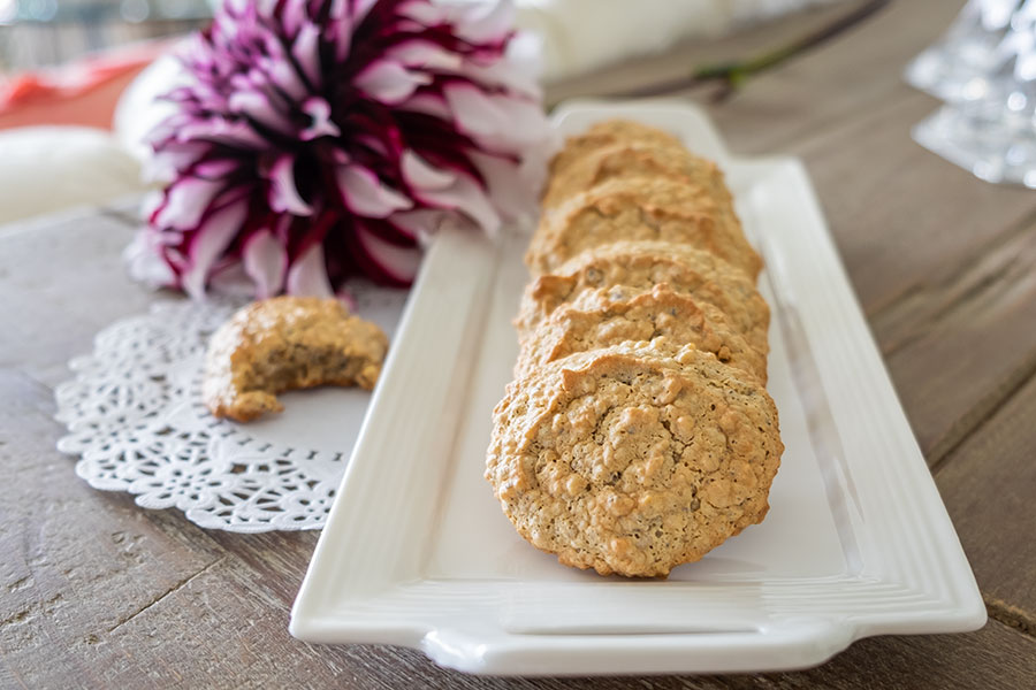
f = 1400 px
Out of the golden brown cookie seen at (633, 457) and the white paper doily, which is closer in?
The nearer one is the golden brown cookie.

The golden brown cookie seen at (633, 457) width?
I'd say 0.072 metres.

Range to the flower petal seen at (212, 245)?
About 0.481 metres.

